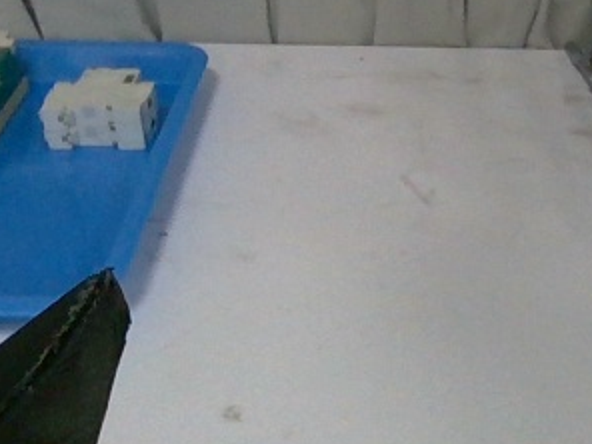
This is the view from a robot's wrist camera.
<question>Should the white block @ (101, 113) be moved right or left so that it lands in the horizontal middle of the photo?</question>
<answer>right</answer>
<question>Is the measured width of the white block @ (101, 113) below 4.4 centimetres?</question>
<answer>no</answer>
